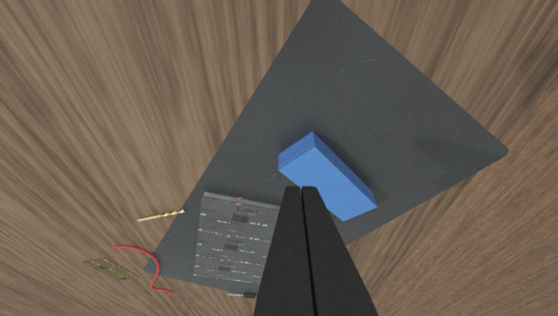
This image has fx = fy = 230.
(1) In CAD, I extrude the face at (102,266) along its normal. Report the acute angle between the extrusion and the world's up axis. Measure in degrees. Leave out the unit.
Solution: 0
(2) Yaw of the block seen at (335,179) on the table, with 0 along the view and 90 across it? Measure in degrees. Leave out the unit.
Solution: 44
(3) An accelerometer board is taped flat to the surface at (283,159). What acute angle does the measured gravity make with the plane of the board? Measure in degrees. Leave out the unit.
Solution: 0
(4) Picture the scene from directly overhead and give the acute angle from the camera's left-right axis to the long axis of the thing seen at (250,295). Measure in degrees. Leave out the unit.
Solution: 8
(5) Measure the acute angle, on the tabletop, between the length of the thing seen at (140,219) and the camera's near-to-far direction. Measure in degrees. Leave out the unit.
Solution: 70
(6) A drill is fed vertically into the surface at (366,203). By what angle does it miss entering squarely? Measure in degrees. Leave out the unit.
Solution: 1
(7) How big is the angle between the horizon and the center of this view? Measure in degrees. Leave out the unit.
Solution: 48
